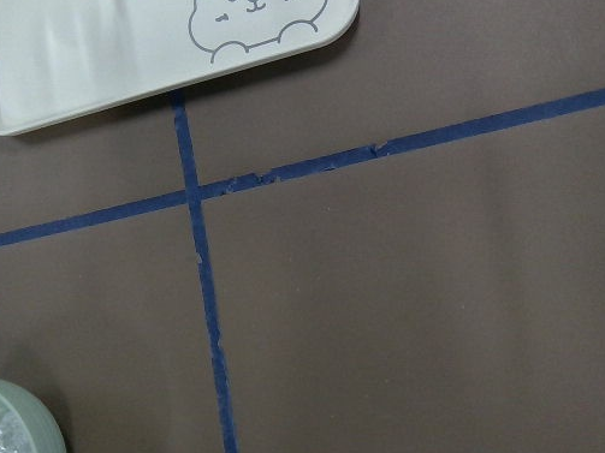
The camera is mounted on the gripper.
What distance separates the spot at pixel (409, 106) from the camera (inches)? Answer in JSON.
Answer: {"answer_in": 13.9}
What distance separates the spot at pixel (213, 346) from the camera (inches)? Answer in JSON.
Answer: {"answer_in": 14.9}
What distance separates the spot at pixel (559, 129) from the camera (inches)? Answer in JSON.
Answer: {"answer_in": 12.9}
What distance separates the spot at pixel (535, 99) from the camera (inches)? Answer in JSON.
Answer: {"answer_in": 13.1}
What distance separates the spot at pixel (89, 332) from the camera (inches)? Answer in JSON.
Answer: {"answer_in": 16.0}
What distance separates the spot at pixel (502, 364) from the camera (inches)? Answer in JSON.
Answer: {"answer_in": 13.0}
